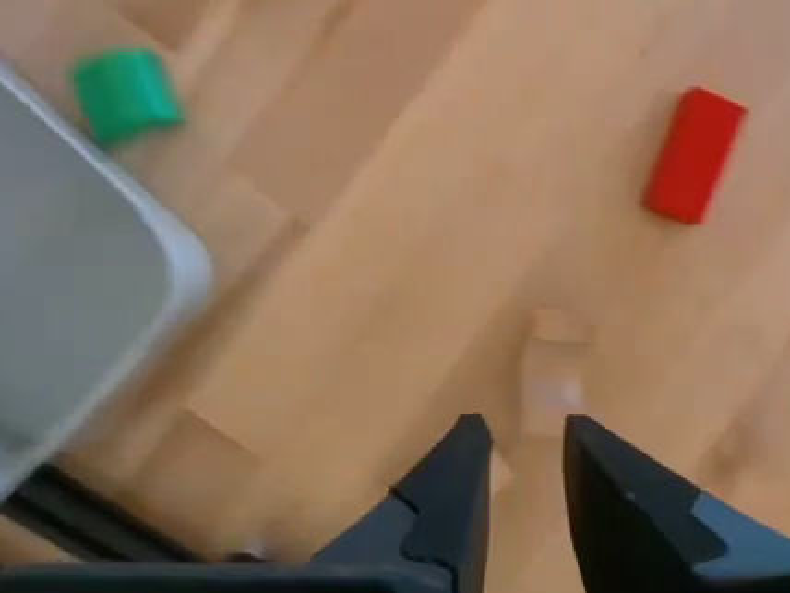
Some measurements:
To extend this photo's scene beyond the red block near [706, 122], continuing away from the gripper, should I add canvas on the left or right edge? right
Tapping the red block near [706, 122] on its right side as the camera sees it: will that move the red block near [706, 122] away from the green block near [128, 98]? no
